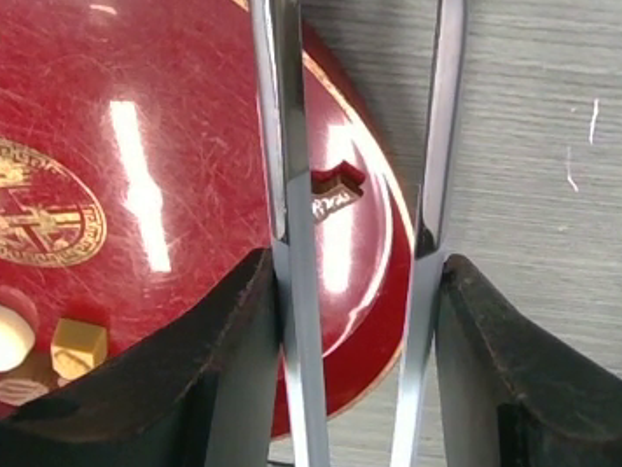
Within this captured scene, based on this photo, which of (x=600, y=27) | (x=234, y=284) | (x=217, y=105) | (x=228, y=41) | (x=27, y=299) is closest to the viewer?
(x=234, y=284)

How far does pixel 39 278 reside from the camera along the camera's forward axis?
323 mm

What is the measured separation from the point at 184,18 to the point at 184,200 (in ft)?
0.256

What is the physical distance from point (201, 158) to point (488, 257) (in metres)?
0.109

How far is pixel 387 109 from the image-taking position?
0.229 meters

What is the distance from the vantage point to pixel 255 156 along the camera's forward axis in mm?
251

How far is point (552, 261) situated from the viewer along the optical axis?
0.889 ft

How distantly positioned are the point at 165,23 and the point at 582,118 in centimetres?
12.6

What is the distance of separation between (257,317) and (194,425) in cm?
4.0

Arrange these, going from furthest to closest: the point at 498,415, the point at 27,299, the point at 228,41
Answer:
the point at 27,299, the point at 228,41, the point at 498,415

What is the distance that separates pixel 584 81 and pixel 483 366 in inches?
5.80

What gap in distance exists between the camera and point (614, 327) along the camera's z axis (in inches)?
11.66

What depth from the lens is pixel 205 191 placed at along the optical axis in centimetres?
26.7

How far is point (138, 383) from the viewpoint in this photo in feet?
0.271

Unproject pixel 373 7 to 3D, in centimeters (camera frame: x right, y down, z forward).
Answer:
(1.7, -6.2, 20.3)

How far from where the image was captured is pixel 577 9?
192 mm

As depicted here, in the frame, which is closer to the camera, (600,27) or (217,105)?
(600,27)

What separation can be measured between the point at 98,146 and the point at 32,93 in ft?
0.088

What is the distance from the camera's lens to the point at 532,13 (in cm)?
19.5

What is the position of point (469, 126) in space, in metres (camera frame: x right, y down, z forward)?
(0.049, -0.033, 0.229)

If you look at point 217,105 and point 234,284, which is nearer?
point 234,284

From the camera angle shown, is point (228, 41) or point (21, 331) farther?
point (21, 331)

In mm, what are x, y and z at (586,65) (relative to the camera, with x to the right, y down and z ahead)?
(78, -47, 205)
